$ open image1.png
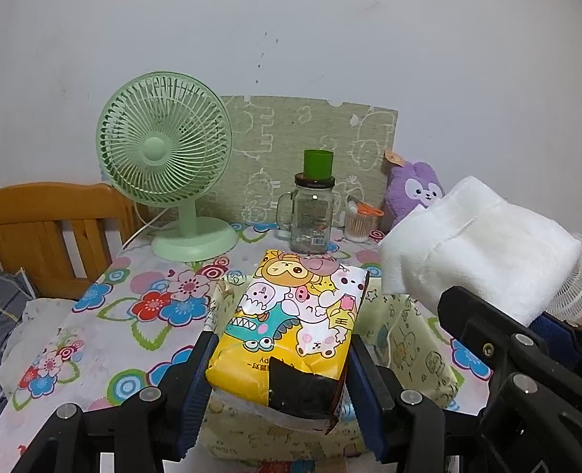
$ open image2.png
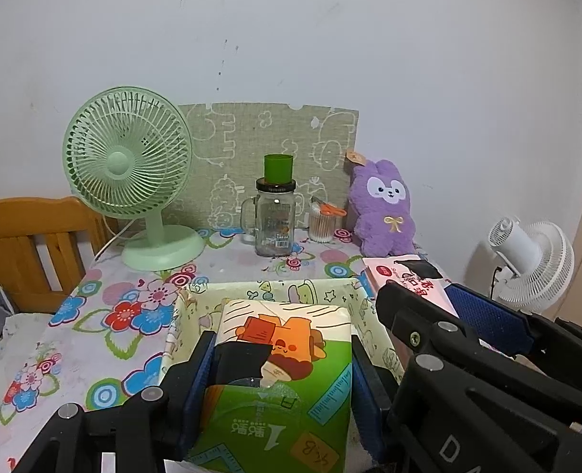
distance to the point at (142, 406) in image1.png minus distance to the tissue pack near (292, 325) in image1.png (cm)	-4.4
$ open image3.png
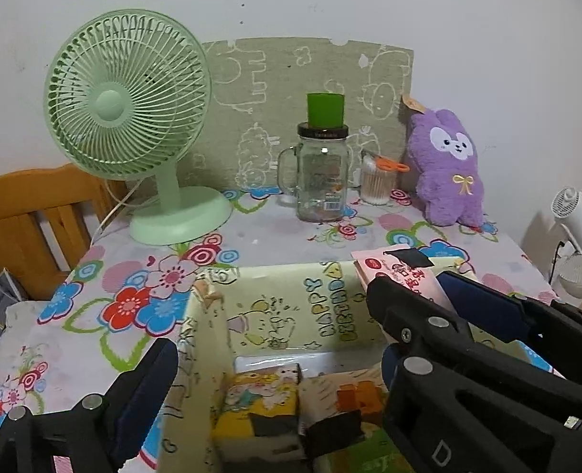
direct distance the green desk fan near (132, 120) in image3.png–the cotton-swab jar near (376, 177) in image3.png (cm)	37.8
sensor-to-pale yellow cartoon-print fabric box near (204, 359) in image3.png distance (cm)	15.3
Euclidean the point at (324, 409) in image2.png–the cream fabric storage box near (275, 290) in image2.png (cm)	23.1
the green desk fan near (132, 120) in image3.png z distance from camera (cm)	27.0
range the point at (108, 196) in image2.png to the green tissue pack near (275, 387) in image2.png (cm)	42.7
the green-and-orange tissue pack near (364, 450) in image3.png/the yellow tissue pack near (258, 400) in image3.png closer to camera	green-and-orange tissue pack
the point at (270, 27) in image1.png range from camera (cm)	49.7
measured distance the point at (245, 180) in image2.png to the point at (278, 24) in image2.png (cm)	36.1
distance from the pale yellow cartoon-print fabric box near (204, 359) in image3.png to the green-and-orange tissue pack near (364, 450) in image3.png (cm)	10.2
